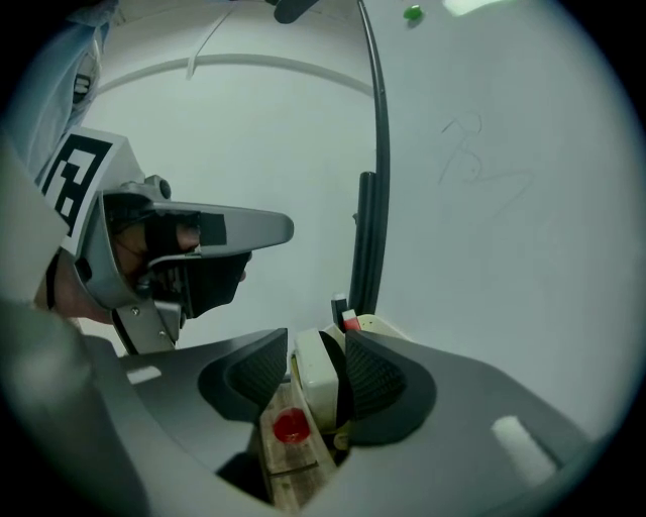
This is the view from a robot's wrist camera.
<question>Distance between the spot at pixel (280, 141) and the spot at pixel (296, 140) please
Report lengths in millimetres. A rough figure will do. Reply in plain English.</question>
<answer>The spot at pixel (280, 141) and the spot at pixel (296, 140) sit about 82 mm from each other.</answer>
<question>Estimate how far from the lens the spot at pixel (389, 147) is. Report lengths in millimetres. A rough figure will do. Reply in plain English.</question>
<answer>The spot at pixel (389, 147) sits 142 mm from the camera.</answer>
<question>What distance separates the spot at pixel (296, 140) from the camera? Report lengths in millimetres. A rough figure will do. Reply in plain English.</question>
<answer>Along the camera's viewing axis, the spot at pixel (296, 140) is 657 mm out.</answer>
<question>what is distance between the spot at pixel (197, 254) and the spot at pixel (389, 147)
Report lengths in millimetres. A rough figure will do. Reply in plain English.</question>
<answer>Taking depth into account, the spot at pixel (197, 254) and the spot at pixel (389, 147) are 205 mm apart.</answer>
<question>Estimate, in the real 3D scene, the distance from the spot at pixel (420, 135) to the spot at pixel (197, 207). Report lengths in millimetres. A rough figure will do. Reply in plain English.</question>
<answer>In the real scene, the spot at pixel (420, 135) and the spot at pixel (197, 207) are separated by 190 mm, point to point.</answer>
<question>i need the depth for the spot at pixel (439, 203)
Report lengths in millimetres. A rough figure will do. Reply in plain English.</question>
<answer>The estimated depth of the spot at pixel (439, 203) from the camera is 104 mm.</answer>
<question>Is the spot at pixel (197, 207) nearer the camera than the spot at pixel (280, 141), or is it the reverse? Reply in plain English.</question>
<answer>Of the spot at pixel (197, 207) and the spot at pixel (280, 141), the one in front from the camera's view is the spot at pixel (197, 207).</answer>
